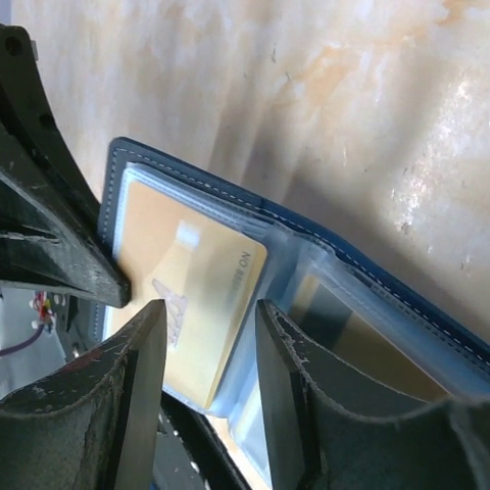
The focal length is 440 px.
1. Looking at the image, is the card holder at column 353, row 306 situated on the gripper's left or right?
right
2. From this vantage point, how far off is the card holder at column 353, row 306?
approximately 12.6 centimeters
